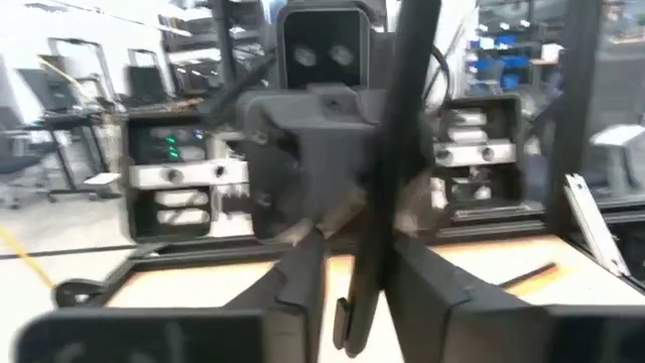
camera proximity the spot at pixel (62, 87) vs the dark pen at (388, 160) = The dark pen at (388, 160)
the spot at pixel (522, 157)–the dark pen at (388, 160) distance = 112 mm
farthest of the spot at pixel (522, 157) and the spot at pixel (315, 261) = The spot at pixel (522, 157)
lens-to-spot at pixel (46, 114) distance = 3230 mm
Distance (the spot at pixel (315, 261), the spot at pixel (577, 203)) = 573 mm
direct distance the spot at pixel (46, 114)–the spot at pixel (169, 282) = 3813 mm
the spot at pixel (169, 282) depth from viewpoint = 517 mm
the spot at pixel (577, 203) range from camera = 496 mm
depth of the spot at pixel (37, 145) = 3763 mm
